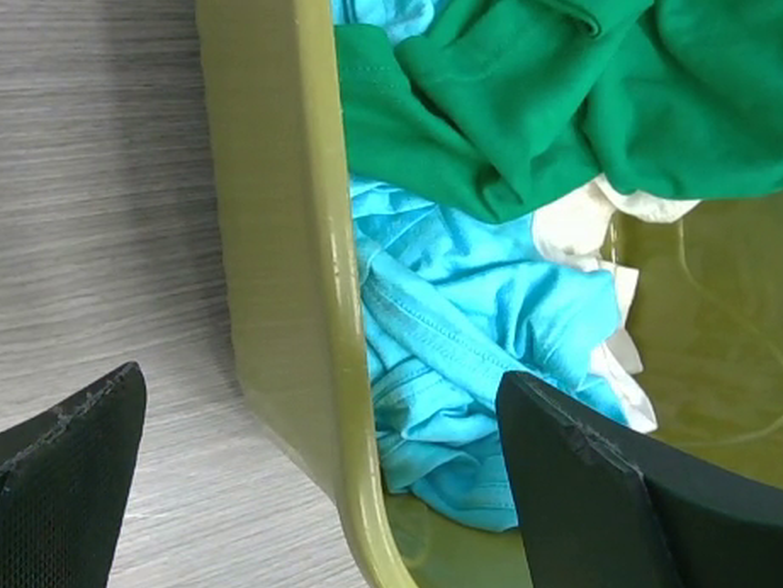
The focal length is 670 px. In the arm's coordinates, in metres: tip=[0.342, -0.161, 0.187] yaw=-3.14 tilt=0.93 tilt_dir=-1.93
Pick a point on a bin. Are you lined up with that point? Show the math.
Bin: pixel (756, 322)
Going straight down, the gripper lands at: (326, 381)
Gap right in the picture ≈ 0.246 m
Gap up in the picture ≈ 0.003 m
Picture right, in the arm's axes = (cos(yaw), sin(yaw)) = (cos(-3.14), sin(-3.14)) = (-1.000, -0.002)
Picture up, in the arm's axes = (-sin(yaw), cos(yaw)) = (0.002, -1.000)
Move = gap right × picture right + gap up × picture up = 0.246 × (-1.000, -0.002) + 0.003 × (0.002, -1.000) = (-0.246, -0.003) m
Goal = tip + move = (0.342, -0.161) + (-0.246, -0.003) = (0.096, -0.164) m
Length of the move = √((-0.246)² + (-0.003)²) = 0.246 m
Lined up (within 0.02 m)? 0.246 ≥ 0.02, so no
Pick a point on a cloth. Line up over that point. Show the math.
Cloth: pixel (676, 41)
Going straight down, the gripper lands at: (326, 381)
Gap right in the picture ≈ 0.196 m
Gap up in the picture ≈ 0.126 m
Picture right, in the arm's axes = (cos(yaw), sin(yaw)) = (cos(-3.14), sin(-3.14)) = (-1.000, -0.002)
Picture up, in the arm's axes = (-sin(yaw), cos(yaw)) = (0.002, -1.000)
Move = gap right × picture right + gap up × picture up = 0.196 × (-1.000, -0.002) + 0.126 × (0.002, -1.000) = (-0.196, -0.126) m
Goal = tip + move = (0.342, -0.161) + (-0.196, -0.126) = (0.146, -0.287) m
Length of the move = √((-0.196)² + (-0.126)²) = 0.233 m
Lined up to begin with (within 0.02 m)? 0.233 ≥ 0.02, so no
